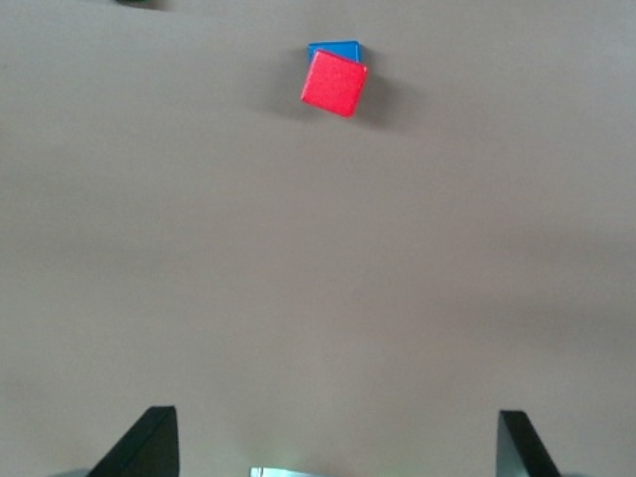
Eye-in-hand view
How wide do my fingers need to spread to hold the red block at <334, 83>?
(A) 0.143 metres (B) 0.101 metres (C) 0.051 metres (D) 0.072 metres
C

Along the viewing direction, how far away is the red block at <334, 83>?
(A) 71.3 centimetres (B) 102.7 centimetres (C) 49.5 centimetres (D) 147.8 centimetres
C

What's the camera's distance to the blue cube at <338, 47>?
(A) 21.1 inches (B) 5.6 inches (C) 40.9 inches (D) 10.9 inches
A

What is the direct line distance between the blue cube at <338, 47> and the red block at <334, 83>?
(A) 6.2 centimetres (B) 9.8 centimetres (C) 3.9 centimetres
A

